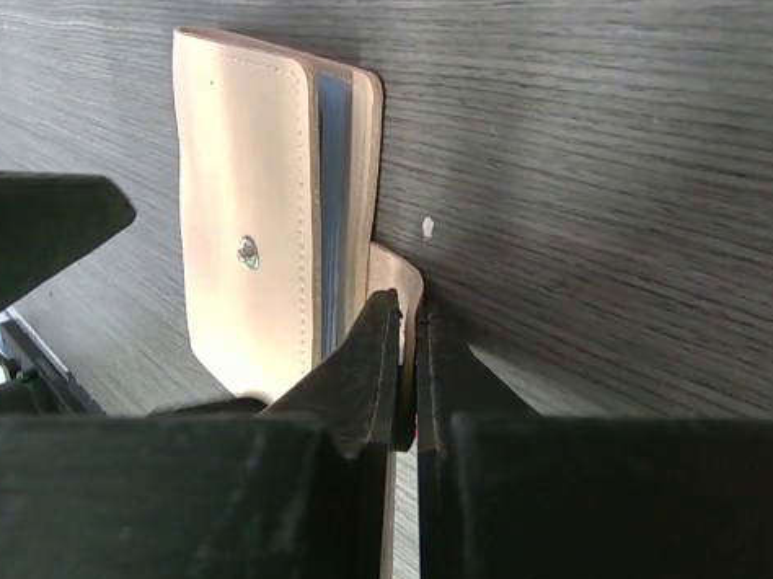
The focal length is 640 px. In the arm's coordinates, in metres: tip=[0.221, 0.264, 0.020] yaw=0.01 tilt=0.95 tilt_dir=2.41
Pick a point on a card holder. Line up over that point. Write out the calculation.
Card holder: at (253, 124)
Spot straight below the gripper: (412, 310)
Offset right in the image ~ -0.042 m
Offset up in the image ~ 0.040 m
Image right, in the arm's axes = (cos(yaw), sin(yaw)) = (cos(0.01), sin(0.01)) = (1.000, 0.010)
Image up, in the arm's axes = (-sin(yaw), cos(yaw)) = (-0.010, 1.000)
Move = offset right * image right + offset up * image up = -0.042 * (1.000, 0.010) + 0.040 * (-0.010, 1.000) = (-0.042, 0.040) m
New position = tip + move = (0.221, 0.264) + (-0.042, 0.040) = (0.179, 0.304) m
Length of the move = sqrt((-0.042)**2 + 0.040**2) = 0.058 m
Lined up already (within 0.02 m)? 0.058 >= 0.02, so no
